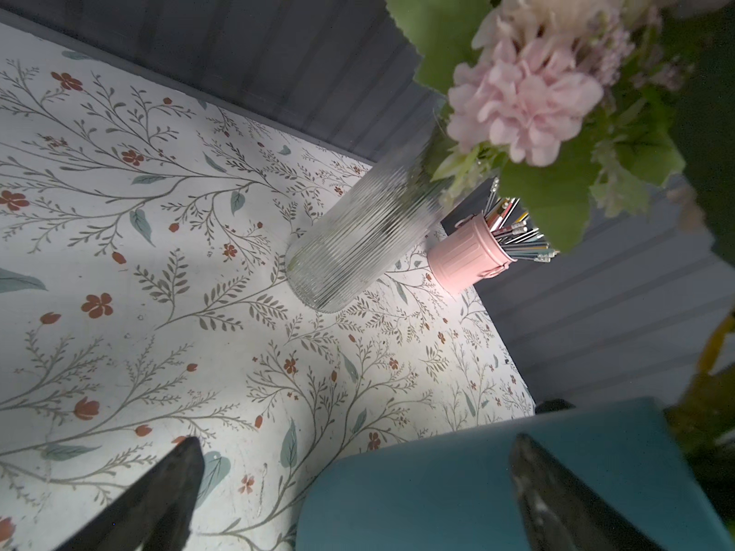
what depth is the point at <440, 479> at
Its depth is about 16.1 centimeters.
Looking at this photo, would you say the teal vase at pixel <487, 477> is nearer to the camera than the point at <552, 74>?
no
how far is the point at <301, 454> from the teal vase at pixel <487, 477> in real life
Close to 14.7 centimeters.
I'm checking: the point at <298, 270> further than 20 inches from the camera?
no
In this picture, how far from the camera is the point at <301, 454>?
Looks like 23.8 centimeters.
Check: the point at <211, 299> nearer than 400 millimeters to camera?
yes
